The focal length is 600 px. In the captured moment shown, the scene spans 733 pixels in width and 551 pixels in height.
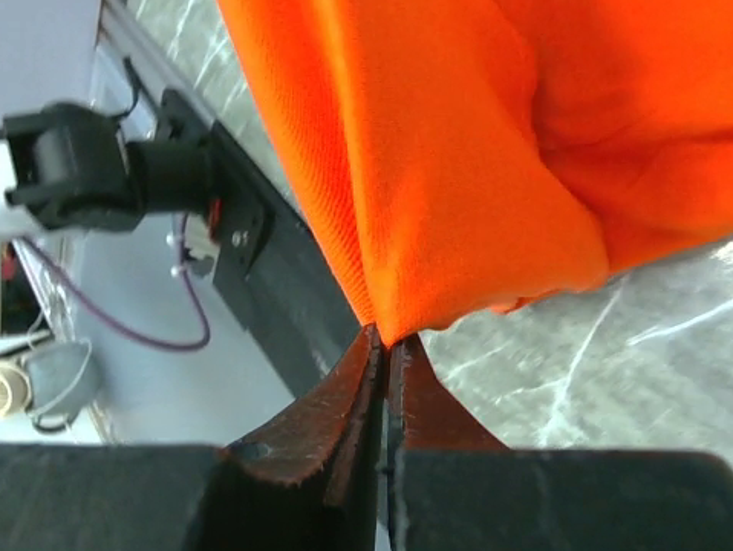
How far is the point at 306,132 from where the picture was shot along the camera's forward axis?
0.15 meters

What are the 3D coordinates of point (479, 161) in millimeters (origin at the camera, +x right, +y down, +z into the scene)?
(30, -30, 158)

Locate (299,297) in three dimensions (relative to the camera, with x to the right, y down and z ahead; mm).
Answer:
(-49, 16, 453)

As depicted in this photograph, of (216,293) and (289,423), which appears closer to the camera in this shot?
(289,423)

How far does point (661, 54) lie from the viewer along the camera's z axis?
0.22 m

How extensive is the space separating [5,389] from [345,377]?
2.767 ft

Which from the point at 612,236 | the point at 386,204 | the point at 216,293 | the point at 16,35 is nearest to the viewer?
the point at 386,204

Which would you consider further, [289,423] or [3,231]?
[3,231]

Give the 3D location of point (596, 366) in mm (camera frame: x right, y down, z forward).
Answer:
(109, 43, 278)

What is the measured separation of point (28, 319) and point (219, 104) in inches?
45.88

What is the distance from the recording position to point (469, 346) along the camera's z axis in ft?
1.11

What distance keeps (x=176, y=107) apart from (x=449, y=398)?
52.4cm

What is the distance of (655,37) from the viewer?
0.724 feet

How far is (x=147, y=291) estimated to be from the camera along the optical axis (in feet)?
2.28

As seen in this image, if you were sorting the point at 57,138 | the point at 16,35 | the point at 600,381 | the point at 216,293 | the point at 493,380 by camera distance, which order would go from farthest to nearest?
1. the point at 16,35
2. the point at 216,293
3. the point at 57,138
4. the point at 493,380
5. the point at 600,381

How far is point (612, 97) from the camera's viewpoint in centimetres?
23.6

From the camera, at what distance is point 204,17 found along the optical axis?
51.4cm

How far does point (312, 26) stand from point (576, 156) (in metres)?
0.15

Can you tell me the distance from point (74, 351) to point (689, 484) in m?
0.92

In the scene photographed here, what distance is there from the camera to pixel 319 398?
0.316ft

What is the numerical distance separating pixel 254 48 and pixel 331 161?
0.04 m

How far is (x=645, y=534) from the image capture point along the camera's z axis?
3.0cm
